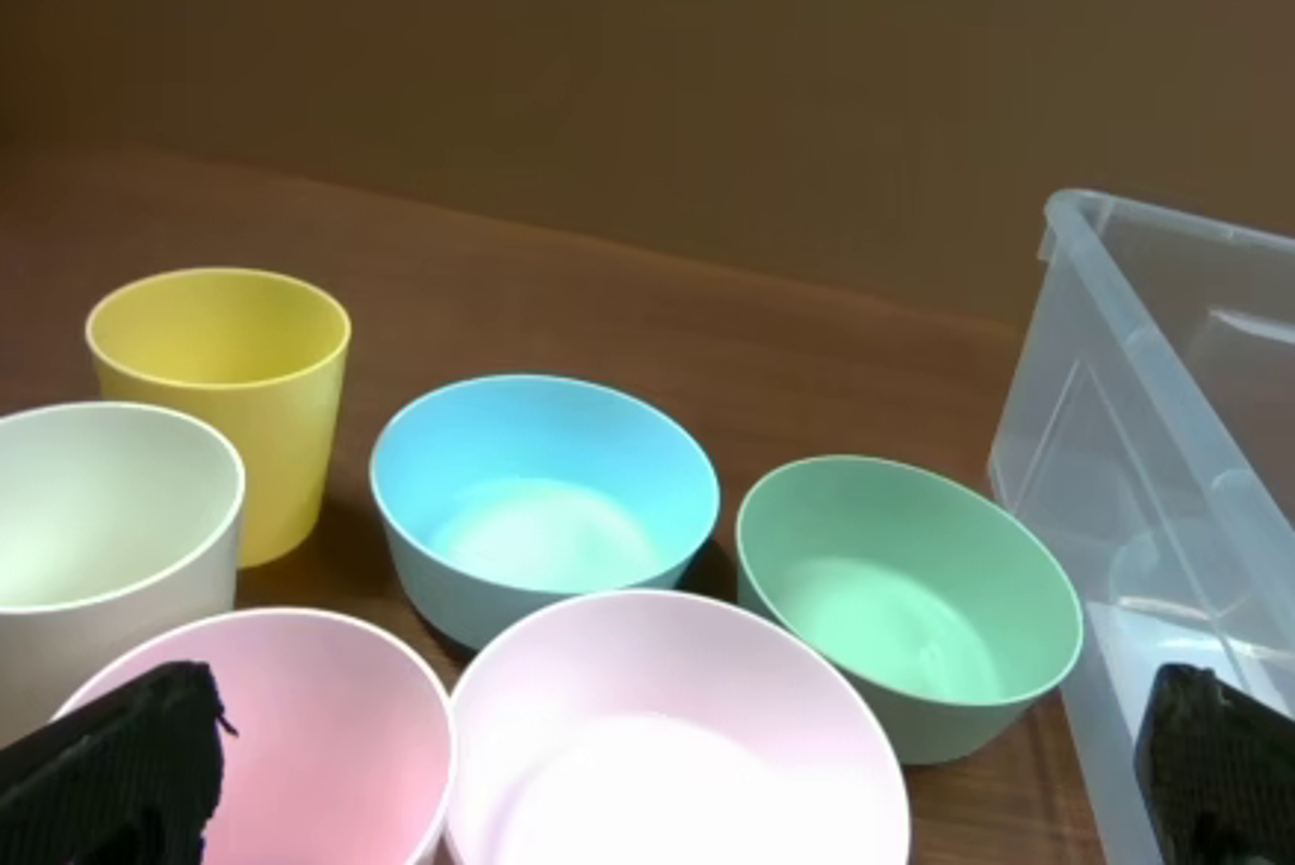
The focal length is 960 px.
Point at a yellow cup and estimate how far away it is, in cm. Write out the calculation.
Location: (216, 340)
Edge pixels: (162, 274), (323, 474)
Size in pixels = √((323 − 162)² + (474 − 274)²) = 257 px
Physical size ≈ 8.5 cm
Distance = focal length × physical size / size in pixels = 960 × 8.5 / 257 = 31.8 cm
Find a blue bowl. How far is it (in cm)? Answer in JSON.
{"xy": [544, 485], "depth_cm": 38.8}
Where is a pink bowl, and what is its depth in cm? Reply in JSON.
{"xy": [679, 772], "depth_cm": 28.1}
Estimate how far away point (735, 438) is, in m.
0.46
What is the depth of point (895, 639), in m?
0.35
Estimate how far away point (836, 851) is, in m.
0.25
